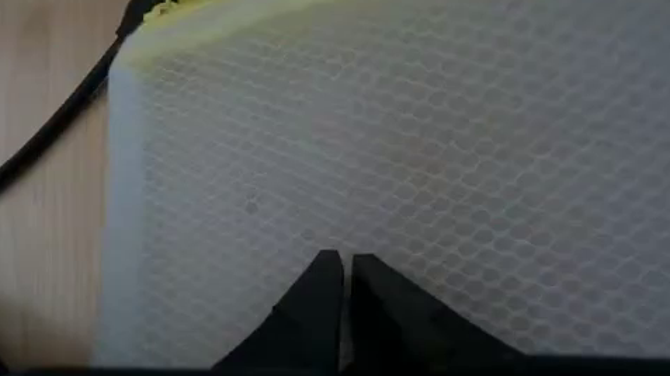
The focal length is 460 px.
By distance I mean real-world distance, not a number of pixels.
- distance the spot at (393,2) to the spot at (278,167): 5.6 cm
- camera depth of the spot at (263,177): 12.3 cm
- distance the spot at (143,230) to the spot at (263,177): 3.9 cm
- line length the spot at (51,307) to the spot at (416,20): 13.7 cm
